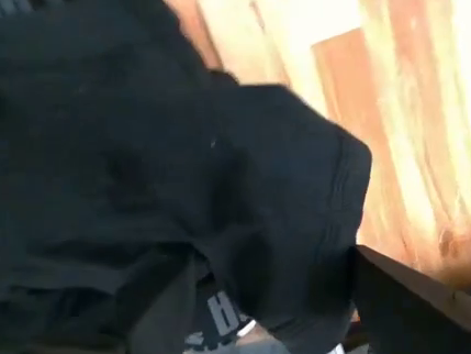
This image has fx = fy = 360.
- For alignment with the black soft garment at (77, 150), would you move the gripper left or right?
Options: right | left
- left
